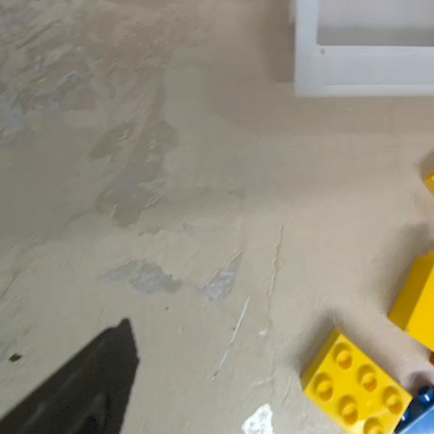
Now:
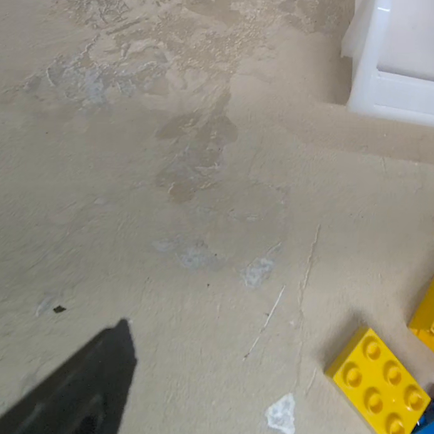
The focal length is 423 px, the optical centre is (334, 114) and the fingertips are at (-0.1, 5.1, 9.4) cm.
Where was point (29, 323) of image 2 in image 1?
out of view
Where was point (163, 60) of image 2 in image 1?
[84, 68]
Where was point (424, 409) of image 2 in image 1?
[407, 406]
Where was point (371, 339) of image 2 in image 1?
[342, 346]
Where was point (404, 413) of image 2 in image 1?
[382, 416]
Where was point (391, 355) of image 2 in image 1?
[365, 359]
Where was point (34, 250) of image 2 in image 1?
out of view
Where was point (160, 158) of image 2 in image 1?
[96, 181]
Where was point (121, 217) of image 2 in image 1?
[64, 252]
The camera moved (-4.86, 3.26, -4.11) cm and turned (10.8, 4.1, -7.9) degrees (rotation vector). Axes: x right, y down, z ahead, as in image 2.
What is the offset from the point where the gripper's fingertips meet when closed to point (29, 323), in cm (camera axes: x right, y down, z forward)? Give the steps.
In image 1: out of view, so can't triangulate
Depth by eye ≈ 21.1 cm
Right of the camera ≈ -15.2 cm
Down from the camera ≈ 9.8 cm
Offset = (right, down, depth) - fingertips = (-15.2, 9.8, 21.1) - (-0.1, 5.1, 9.4) = (-15.1, 4.7, 11.7) cm
Between the fingers? no
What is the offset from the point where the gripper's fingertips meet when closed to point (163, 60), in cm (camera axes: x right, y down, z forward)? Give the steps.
In image 1: (84, 68)
Lens distortion: small
Corrected for the turn = (84, 68) rotated by (-10.8, -4.1, 7.9) degrees = (48, 110)
Parallax in x = 48 - 163 = -115 px
Pixels from centre = 48 - 334 = -286 px
Depth = (focal length * move right - pixels from centre * move ahead) / parallax = (423 * (-4.86) - (-286) * (-4.11)) / (-115) = (-2055.78 - 1175.46) / (-115) = -3231.24 / (-115) = 28.1 cm
Right of the camera ≈ -11.4 cm
Down from the camera ≈ -3.4 cm
Offset = (right, down, depth) - fingertips = (-11.4, -3.4, 28.1) - (-0.1, 5.1, 9.4) = (-11.3, -8.5, 18.7) cm
Between the fingers? no
